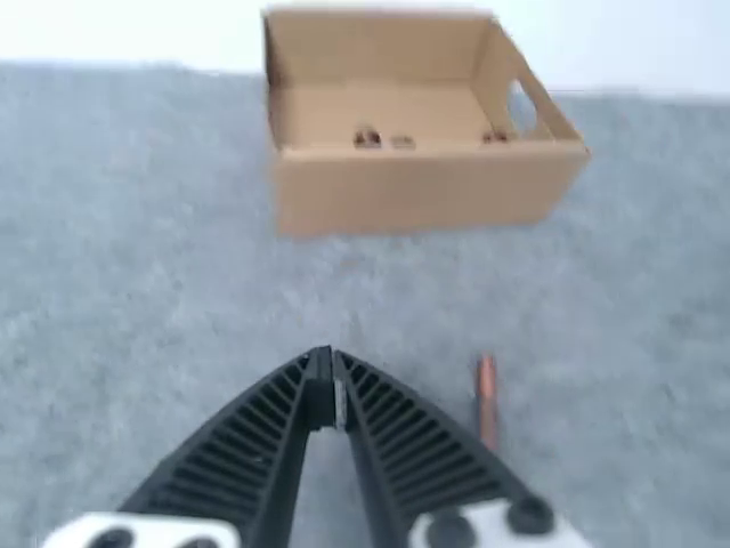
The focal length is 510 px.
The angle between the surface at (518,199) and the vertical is 3 deg.
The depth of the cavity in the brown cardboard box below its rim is 6.6 centimeters.
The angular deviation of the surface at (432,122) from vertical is 89 deg.
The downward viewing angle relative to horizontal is 50 deg.
